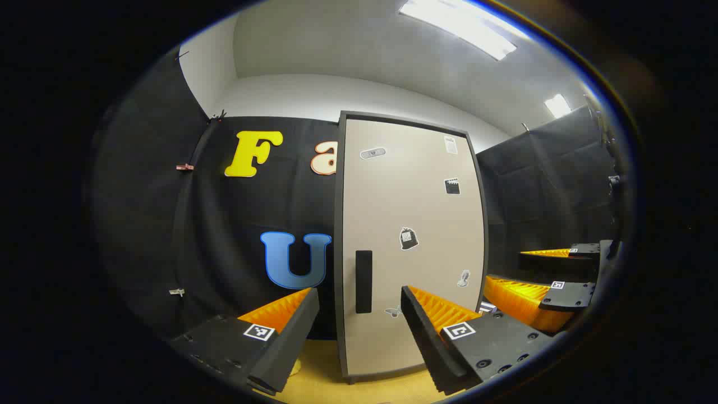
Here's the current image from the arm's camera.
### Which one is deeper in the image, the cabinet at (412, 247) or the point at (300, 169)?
point at (300, 169)

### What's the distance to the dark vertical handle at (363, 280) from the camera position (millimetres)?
309

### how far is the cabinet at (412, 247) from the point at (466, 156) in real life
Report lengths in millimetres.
321

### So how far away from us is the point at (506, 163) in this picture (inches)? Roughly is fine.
32

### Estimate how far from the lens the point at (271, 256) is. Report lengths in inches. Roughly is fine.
28

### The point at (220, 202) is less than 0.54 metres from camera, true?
no

